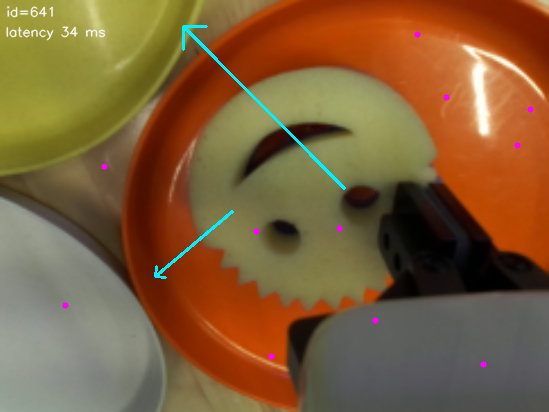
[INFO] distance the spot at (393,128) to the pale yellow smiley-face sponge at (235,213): 0.070 meters
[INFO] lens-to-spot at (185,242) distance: 0.227 meters
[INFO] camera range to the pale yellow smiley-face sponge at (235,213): 0.170 meters
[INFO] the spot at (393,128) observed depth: 0.146 meters
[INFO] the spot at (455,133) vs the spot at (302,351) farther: The spot at (455,133)
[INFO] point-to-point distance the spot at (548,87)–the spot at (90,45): 0.208 meters
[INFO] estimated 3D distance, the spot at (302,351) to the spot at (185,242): 0.147 meters
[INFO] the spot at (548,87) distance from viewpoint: 0.191 meters
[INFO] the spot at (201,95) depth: 0.187 meters
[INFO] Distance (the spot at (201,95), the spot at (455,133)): 0.124 meters
